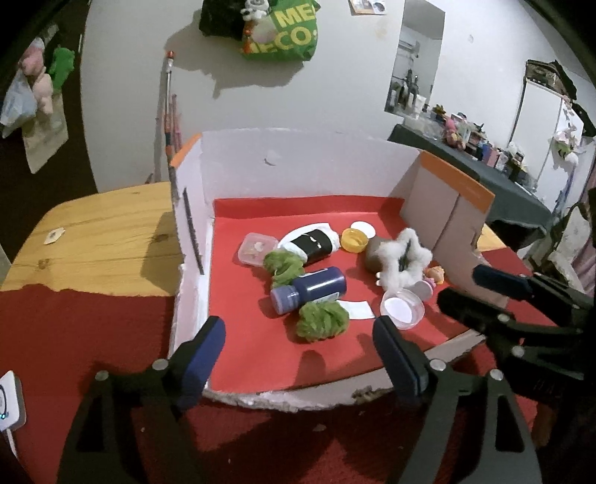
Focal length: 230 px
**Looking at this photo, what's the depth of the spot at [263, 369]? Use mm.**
Maybe 143 millimetres.

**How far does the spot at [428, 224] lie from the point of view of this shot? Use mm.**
Roughly 268 millimetres from the viewpoint.

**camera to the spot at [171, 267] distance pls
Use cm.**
It's about 21.2 centimetres away.

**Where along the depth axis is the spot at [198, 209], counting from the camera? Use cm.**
20.7 centimetres, roughly.

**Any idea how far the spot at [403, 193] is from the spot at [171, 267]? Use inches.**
Around 12.4 inches, point to point.

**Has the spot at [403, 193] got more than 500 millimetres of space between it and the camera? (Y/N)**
N

